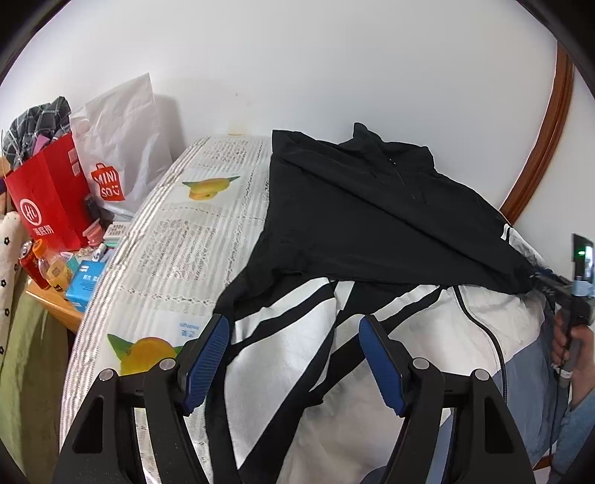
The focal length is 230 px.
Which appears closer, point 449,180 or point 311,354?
point 311,354

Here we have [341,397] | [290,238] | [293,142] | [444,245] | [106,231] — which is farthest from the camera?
[106,231]

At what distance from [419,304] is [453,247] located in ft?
0.457

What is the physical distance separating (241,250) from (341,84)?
0.389m

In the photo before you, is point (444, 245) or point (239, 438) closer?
point (239, 438)

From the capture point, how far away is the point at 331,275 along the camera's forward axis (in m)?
0.216

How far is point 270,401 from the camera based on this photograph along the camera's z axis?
0.117 meters

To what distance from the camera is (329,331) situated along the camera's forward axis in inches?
6.64

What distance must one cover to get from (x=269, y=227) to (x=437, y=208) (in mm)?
326

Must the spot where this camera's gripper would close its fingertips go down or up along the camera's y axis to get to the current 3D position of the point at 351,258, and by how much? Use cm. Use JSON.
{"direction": "up", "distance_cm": 3.5}

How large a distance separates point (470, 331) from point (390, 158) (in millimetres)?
397

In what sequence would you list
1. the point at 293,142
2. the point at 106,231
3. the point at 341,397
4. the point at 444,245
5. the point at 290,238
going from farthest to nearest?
the point at 106,231 → the point at 293,142 → the point at 444,245 → the point at 290,238 → the point at 341,397

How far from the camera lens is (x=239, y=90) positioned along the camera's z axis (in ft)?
1.189

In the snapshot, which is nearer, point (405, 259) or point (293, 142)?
point (405, 259)

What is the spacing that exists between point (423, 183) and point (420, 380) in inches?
18.04

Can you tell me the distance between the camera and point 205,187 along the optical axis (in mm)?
292

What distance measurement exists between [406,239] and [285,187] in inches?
7.07

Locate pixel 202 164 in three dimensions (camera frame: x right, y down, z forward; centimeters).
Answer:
(-15.3, -15.7, 33.5)

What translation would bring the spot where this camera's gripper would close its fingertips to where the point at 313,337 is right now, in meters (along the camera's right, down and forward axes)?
(0.014, 0.023, 0.032)

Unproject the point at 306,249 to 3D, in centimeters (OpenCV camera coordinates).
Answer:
(1.2, -1.0, 22.9)

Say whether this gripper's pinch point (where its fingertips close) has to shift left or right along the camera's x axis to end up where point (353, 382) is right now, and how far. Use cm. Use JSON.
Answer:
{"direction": "right", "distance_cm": 4.4}

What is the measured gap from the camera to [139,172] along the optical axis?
1.233 ft

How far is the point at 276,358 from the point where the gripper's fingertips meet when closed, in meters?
0.037

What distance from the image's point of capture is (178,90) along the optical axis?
1.124ft

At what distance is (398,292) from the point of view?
225 millimetres

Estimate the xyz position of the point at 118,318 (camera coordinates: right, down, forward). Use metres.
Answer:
(-0.162, 0.055, 0.159)

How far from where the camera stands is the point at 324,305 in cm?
18.6
